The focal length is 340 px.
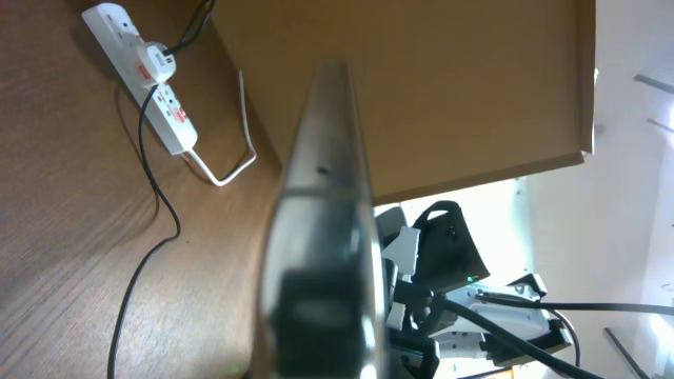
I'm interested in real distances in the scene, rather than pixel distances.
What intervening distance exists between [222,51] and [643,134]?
117.78 inches

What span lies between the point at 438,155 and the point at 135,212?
2.335 feet

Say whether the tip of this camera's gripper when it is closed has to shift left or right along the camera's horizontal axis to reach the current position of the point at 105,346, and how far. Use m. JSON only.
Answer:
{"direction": "left", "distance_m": 0.224}

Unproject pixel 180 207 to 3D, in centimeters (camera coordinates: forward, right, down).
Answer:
(49.4, -22.8, 2.5)

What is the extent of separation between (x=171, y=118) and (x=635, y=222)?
353.7cm

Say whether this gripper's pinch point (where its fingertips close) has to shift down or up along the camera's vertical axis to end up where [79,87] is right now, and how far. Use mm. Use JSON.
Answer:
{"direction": "up", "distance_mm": 150}

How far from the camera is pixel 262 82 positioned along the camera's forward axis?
853 millimetres

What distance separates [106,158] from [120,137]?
0.136 feet

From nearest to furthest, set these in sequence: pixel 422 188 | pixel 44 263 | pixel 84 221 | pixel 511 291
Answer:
pixel 44 263 → pixel 84 221 → pixel 511 291 → pixel 422 188

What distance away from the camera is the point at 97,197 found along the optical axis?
0.37 meters

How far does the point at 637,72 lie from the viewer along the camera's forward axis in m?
2.28

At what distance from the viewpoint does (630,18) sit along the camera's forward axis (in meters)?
2.15

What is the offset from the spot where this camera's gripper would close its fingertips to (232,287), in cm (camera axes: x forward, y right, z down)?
(47.1, -17.5, 12.8)

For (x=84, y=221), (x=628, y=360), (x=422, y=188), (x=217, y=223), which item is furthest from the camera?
(x=628, y=360)

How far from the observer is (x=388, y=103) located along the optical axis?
839 mm

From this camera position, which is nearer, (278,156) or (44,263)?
(44,263)

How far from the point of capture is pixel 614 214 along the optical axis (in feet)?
9.07

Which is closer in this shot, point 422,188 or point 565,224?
point 422,188

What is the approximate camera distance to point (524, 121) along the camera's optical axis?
0.82 meters

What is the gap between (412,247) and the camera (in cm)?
27.9

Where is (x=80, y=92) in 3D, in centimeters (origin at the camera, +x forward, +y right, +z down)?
(38.2, -29.1, -11.1)

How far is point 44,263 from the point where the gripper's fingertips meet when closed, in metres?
0.33

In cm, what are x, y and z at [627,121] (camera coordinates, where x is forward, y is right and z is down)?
(243.3, 207.9, -49.5)

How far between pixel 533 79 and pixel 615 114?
2.28 m

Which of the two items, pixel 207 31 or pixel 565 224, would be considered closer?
pixel 207 31

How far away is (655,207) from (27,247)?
3.68 m

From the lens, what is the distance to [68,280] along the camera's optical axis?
1.027ft
